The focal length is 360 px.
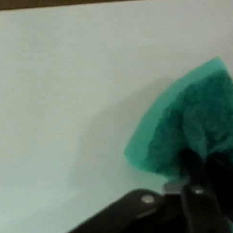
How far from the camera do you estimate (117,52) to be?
17.4 centimetres

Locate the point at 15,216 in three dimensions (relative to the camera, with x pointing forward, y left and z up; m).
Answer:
(0.187, 0.053, -0.053)

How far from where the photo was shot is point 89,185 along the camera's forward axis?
184 millimetres

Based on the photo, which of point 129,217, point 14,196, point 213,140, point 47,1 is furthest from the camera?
point 47,1

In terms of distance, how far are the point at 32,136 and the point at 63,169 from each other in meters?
0.023

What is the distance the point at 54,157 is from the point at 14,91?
0.125 feet

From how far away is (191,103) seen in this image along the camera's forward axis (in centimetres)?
16.3

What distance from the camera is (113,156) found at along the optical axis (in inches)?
7.14

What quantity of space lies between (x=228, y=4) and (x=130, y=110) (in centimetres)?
6.9

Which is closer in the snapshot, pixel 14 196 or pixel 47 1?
pixel 14 196

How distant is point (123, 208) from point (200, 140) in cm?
6.6

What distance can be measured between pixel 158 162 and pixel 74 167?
43 millimetres

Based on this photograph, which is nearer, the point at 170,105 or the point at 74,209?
the point at 170,105

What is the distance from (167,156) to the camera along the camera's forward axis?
0.171 m

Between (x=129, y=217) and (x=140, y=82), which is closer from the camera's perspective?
(x=129, y=217)

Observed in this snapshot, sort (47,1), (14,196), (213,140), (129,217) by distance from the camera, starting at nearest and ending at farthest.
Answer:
(129,217)
(213,140)
(14,196)
(47,1)

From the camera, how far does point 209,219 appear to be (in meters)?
0.099

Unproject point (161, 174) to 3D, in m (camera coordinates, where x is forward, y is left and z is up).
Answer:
(0.174, -0.023, -0.029)

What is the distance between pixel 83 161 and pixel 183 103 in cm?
5.9

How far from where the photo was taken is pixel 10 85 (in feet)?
0.583

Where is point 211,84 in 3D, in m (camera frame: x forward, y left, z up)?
(0.161, -0.043, 0.015)

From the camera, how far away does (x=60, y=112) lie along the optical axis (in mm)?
179

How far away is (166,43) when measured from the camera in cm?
17.3
